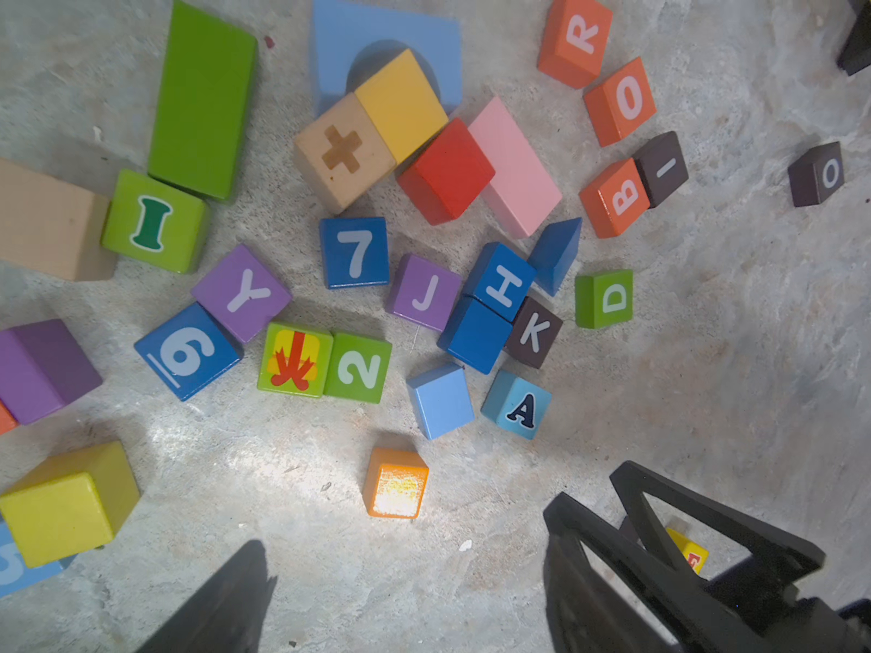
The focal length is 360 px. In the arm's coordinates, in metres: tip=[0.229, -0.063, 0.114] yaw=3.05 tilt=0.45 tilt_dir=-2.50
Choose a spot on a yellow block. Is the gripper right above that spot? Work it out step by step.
Yellow block: pixel (66, 509)
Going straight down, the gripper lands at: (342, 412)
Gap right in the picture ≈ -0.107 m
Gap up in the picture ≈ -0.013 m
Picture right, in the arm's axes = (cos(yaw), sin(yaw)) = (cos(3.05), sin(3.05)) = (-0.996, 0.091)
Picture up, in the arm's axes = (-sin(yaw), cos(yaw)) = (-0.091, -0.996)
Move = gap right · picture right + gap up · picture up = -0.107 · (-0.996, 0.091) + (-0.013) · (-0.091, -0.996) = (0.108, 0.003) m
New position = tip + move = (0.229, -0.063) + (0.108, 0.003) = (0.337, -0.060) m
Distance to move = √(0.108² + 0.003²) = 0.108 m
Lined up (within 0.02 m)? 0.108 ≥ 0.02, so no
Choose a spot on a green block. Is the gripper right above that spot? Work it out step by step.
Green block: pixel (211, 53)
Going straight down, the gripper lands at: (342, 412)
Gap right in the picture ≈ -0.046 m
Gap up in the picture ≈ 0.143 m
Picture right, in the arm's axes = (cos(yaw), sin(yaw)) = (cos(3.05), sin(3.05)) = (-0.996, 0.091)
Picture up, in the arm's axes = (-sin(yaw), cos(yaw)) = (-0.091, -0.996)
Move = gap right · picture right + gap up · picture up = -0.046 · (-0.996, 0.091) + 0.143 · (-0.091, -0.996) = (0.033, -0.147) m
New position = tip + move = (0.229, -0.063) + (0.033, -0.147) = (0.262, -0.210) m
Distance to move = √(0.033² + (-0.147)²) = 0.151 m
Lined up (within 0.02 m)? 0.151 ≥ 0.02, so no
